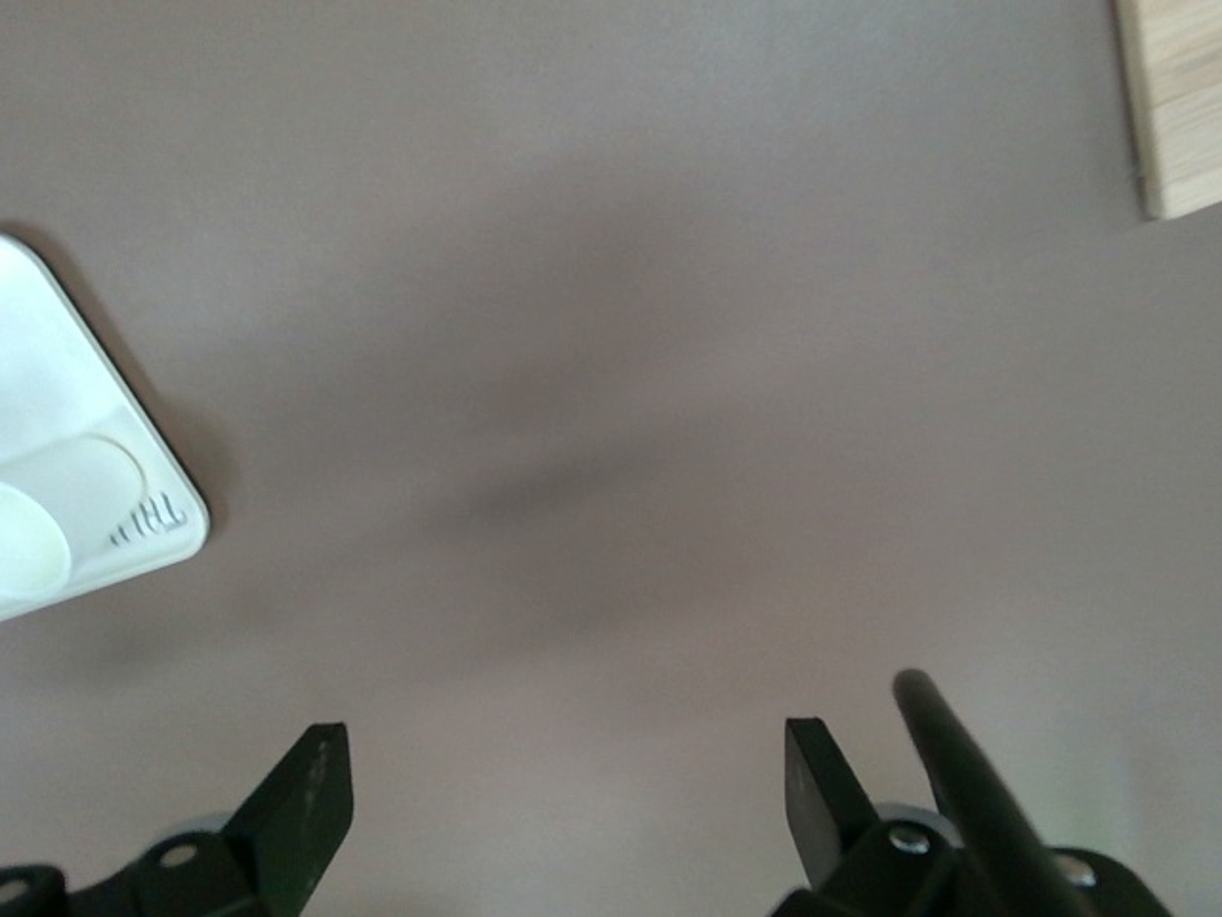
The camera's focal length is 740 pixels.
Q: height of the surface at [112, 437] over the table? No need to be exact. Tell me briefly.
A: Its height is 0 inches.
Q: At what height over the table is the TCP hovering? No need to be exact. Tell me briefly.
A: I'd estimate 11 inches.
